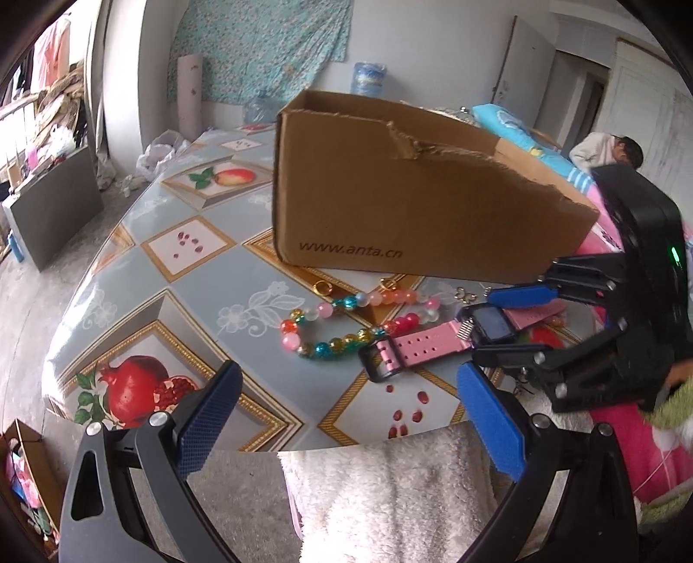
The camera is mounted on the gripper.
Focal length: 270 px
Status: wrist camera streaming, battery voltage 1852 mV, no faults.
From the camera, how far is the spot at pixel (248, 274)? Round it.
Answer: about 19 cm
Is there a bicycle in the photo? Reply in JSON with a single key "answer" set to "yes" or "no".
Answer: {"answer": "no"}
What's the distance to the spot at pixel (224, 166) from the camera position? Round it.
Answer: about 32 cm
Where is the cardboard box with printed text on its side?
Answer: The cardboard box is on the table, behind the beads and the pink strap.
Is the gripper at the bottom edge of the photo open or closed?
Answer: It is open.
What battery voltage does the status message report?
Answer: The status message reports a battery voltage of 1852 mV.
